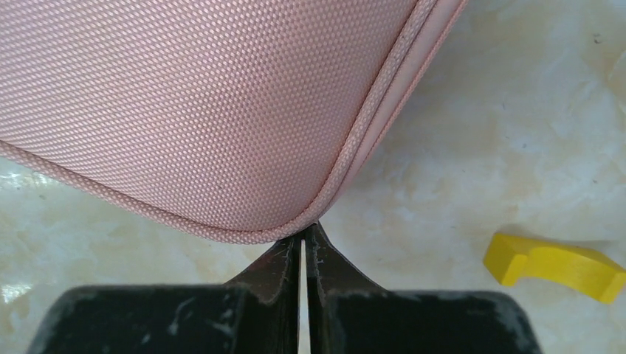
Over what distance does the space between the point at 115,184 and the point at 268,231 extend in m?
0.05

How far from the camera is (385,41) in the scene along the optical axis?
8.5 cm

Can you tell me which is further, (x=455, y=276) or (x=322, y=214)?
(x=455, y=276)

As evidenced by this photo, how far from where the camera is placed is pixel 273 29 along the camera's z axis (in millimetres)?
81

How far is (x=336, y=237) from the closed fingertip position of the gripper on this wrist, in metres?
0.08

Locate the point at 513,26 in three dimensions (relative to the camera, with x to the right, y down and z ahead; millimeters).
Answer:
(108, -83, 170)

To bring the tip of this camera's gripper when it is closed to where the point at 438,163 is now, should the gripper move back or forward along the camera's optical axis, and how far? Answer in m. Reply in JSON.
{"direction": "forward", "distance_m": 0.050}

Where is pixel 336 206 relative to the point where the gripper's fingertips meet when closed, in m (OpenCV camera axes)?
(0.020, -0.002, 0.063)

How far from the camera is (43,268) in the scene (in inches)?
9.31

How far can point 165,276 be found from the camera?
23.6 cm

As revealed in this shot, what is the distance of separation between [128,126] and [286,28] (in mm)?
52

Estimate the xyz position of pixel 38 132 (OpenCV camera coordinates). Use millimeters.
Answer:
(-81, -14, 92)

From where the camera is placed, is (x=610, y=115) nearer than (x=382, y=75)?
No

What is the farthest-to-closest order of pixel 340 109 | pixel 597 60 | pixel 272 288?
pixel 597 60, pixel 340 109, pixel 272 288

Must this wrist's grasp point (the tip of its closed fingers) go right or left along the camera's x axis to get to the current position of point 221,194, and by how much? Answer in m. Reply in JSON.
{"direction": "left", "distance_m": 0.024}

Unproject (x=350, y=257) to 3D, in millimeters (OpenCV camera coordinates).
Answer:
(26, 55, 225)

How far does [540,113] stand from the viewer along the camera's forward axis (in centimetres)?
18.7

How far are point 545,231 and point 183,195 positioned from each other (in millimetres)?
231

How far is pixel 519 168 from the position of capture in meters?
0.20

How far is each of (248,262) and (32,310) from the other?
7.20 inches

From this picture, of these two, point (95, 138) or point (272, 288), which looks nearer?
point (272, 288)

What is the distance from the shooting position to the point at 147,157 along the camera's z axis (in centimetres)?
9.4

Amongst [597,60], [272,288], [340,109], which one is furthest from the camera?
[597,60]

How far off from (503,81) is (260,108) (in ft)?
0.52

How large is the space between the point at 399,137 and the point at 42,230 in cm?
25.4

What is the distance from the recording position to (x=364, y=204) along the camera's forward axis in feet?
0.69

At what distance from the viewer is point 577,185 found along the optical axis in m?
0.20
